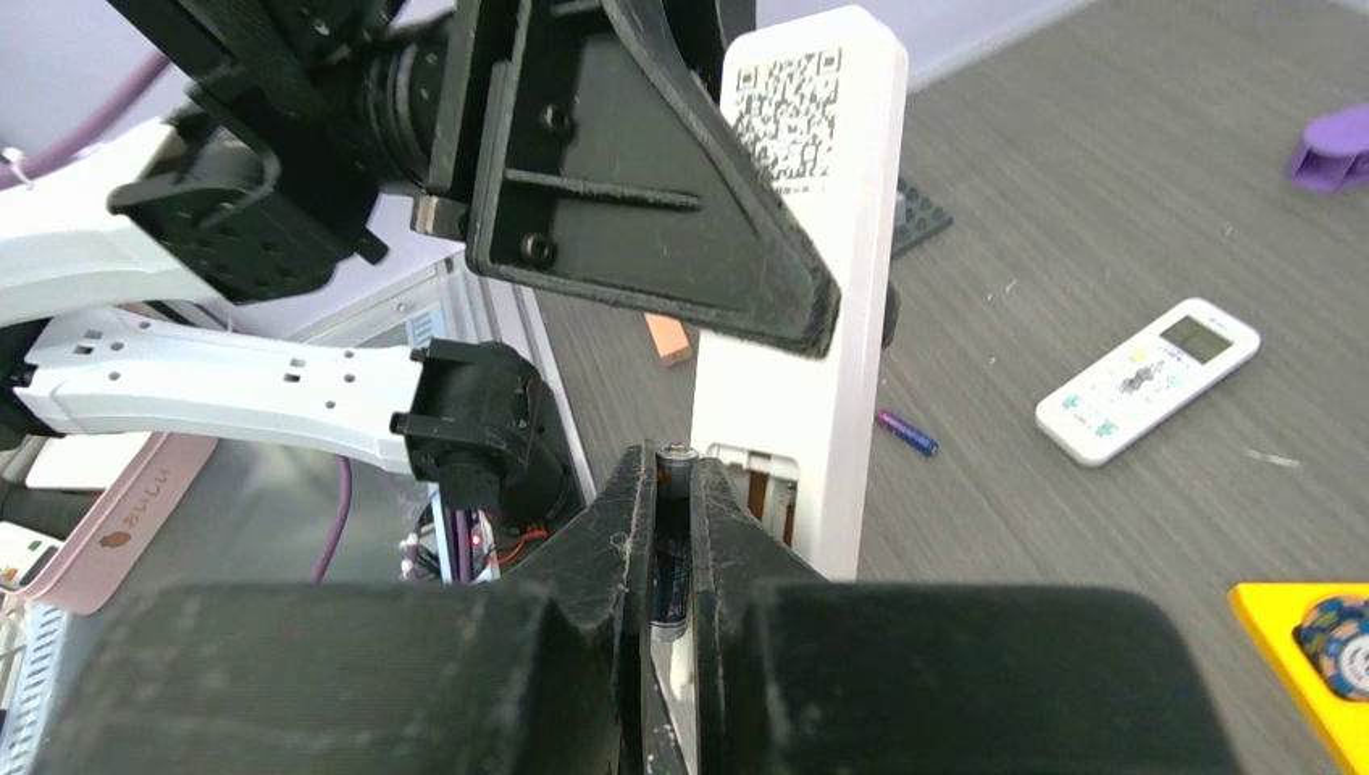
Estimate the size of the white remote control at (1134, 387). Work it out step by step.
True span ≈ 13.4 cm
Edges: (1057, 443), (1232, 318)
Span in the image = √((1232 - 1057)² + (443 - 318)²) = 215 px
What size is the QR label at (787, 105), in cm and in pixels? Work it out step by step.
True span ≈ 2.7 cm
Edges: (785, 192), (789, 59)
Span in the image = √((789 - 785)² + (192 - 59)²) = 133 px
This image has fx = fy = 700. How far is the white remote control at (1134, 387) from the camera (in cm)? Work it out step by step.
Distance from the camera = focal length × true span / span in the image = 700 × 13.4 / 215 = 43.6 cm
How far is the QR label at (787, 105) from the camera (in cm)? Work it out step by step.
Distance from the camera = focal length × true span / span in the image = 700 × 2.7 / 133 = 14.2 cm
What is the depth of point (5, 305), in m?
0.302
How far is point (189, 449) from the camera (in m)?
0.625
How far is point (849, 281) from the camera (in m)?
0.133
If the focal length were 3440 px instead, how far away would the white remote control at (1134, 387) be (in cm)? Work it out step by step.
Distance from the camera = focal length × true span / span in the image = 3440 × 13.4 / 215 = 214.4 cm
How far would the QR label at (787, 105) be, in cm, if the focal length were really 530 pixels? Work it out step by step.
Distance from the camera = focal length × true span / span in the image = 530 × 2.7 / 133 = 10.8 cm
